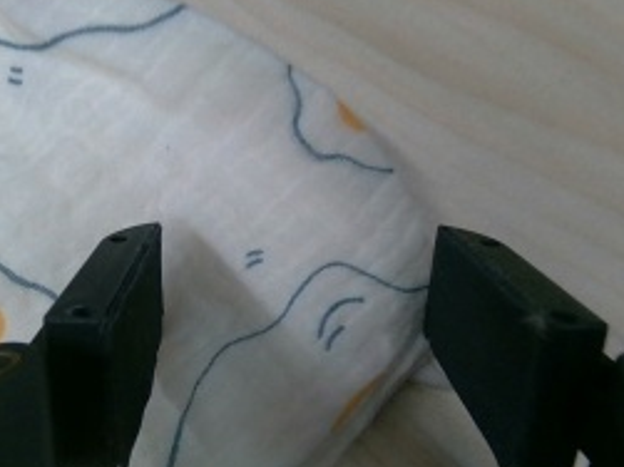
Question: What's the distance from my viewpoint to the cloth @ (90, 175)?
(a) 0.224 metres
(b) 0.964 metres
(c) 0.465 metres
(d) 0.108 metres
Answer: (d) 0.108 metres

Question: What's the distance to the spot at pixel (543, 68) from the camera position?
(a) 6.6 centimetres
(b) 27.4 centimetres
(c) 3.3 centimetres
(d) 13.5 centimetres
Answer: (d) 13.5 centimetres

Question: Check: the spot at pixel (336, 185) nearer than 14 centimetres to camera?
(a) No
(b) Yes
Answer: (b) Yes

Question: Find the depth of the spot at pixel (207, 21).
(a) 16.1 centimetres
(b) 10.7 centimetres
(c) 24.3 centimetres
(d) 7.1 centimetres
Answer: (b) 10.7 centimetres

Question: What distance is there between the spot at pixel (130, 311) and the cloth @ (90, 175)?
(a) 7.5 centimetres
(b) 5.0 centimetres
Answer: (b) 5.0 centimetres

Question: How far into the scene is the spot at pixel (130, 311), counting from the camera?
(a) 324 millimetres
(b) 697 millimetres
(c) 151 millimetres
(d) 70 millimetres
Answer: (d) 70 millimetres

